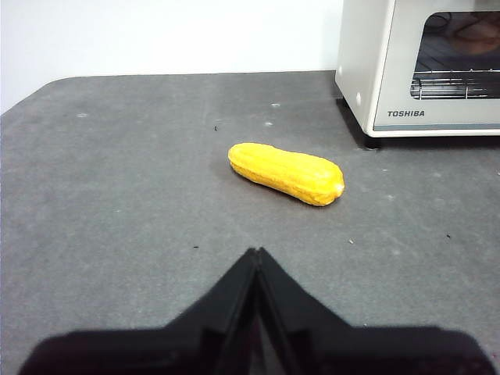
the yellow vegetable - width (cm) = 4
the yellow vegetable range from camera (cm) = 33
